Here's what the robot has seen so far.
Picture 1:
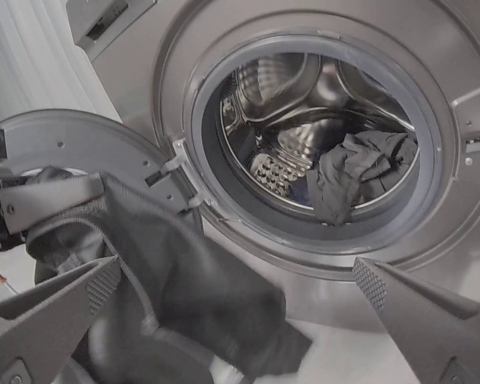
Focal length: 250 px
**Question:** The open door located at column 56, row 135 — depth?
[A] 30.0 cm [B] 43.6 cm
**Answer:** A

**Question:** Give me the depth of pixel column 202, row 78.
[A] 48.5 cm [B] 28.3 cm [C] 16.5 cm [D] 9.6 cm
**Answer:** B

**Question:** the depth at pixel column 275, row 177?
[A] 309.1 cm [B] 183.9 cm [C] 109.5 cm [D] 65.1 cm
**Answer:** D

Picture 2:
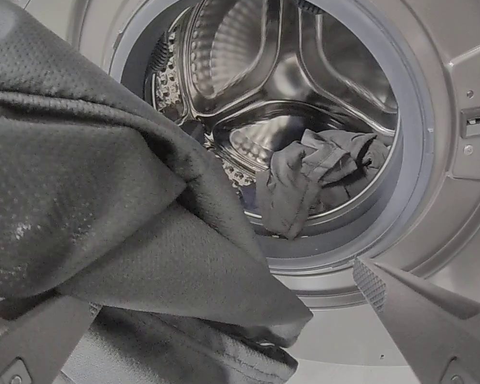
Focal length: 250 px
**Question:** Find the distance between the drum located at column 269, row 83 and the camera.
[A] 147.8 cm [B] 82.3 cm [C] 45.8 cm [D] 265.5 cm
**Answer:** C

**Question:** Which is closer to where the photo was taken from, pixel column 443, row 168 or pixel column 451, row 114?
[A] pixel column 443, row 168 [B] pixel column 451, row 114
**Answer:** B

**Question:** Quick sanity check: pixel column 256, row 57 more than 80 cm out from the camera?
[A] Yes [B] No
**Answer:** B

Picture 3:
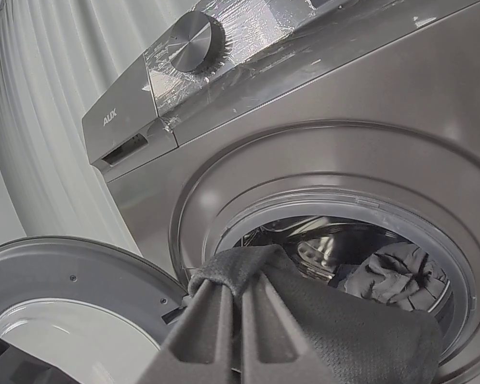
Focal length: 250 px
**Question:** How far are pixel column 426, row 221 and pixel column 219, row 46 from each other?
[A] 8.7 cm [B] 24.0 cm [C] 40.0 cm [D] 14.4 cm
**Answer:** B

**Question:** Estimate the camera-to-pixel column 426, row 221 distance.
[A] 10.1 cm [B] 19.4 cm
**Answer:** B

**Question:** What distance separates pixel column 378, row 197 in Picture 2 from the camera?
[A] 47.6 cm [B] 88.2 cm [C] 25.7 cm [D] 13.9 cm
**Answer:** C

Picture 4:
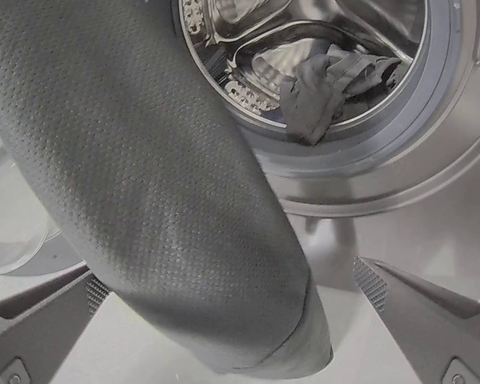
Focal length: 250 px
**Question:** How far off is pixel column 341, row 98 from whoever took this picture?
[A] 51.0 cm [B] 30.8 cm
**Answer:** B

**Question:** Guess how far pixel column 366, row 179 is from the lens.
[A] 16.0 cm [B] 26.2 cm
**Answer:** B

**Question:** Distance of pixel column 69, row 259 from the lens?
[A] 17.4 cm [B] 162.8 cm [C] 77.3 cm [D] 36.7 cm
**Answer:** D

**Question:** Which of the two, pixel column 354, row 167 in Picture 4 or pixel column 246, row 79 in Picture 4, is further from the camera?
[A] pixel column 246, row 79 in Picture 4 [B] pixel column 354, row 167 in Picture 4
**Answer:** A

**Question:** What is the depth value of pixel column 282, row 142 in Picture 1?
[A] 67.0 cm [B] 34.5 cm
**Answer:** A

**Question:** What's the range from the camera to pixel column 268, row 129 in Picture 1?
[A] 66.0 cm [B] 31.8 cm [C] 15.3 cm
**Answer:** A

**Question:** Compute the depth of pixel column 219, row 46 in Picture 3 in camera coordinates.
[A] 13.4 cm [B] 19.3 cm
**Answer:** B

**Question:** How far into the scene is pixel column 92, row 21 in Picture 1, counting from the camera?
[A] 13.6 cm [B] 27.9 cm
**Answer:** B

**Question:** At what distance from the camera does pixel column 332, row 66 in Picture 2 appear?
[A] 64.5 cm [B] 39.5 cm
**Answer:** B

